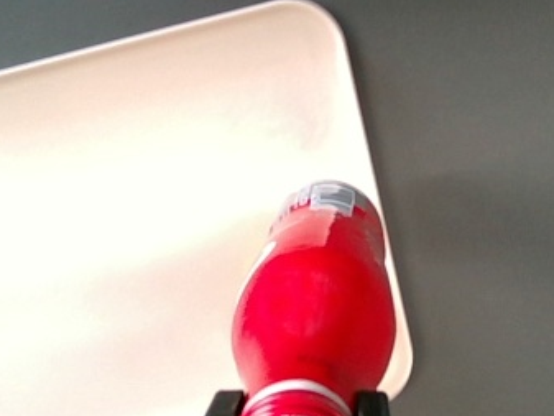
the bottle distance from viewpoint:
161mm
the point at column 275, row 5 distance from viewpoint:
389mm
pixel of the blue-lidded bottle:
blue-lidded bottle not found
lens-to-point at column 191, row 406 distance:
443mm
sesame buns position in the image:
no sesame buns visible
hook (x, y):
no hook visible
